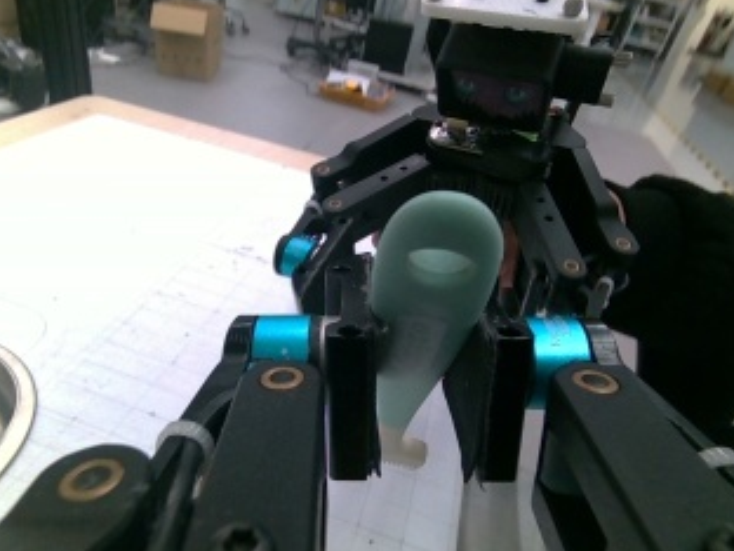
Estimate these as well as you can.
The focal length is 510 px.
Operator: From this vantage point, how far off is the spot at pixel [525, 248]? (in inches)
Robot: 7.1 inches
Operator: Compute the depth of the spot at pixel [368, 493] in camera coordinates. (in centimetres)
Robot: 28.0 centimetres
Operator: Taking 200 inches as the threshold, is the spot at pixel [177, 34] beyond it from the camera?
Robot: Nope
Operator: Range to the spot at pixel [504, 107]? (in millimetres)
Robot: 186 millimetres
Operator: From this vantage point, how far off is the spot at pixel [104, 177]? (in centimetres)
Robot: 50.4 centimetres
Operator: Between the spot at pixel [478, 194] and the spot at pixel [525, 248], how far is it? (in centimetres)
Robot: 2.9 centimetres
